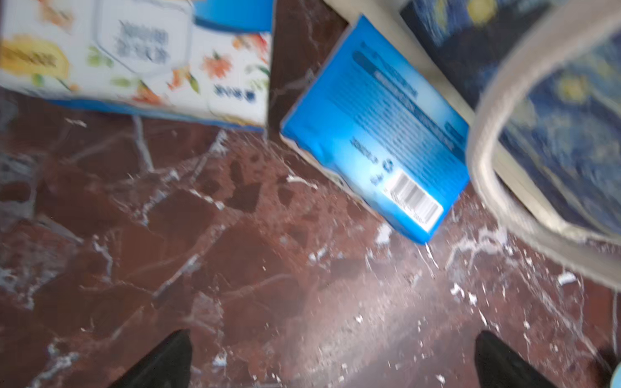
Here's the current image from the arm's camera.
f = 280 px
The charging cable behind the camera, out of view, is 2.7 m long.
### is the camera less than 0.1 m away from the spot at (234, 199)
no

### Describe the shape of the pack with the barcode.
Rectangular

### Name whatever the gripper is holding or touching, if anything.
Nothing

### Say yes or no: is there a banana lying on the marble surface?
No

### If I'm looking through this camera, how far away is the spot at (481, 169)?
about 0.131 m

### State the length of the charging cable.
The charging cable is 2.7 m long.

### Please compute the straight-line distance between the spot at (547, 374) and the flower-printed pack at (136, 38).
about 0.483 m

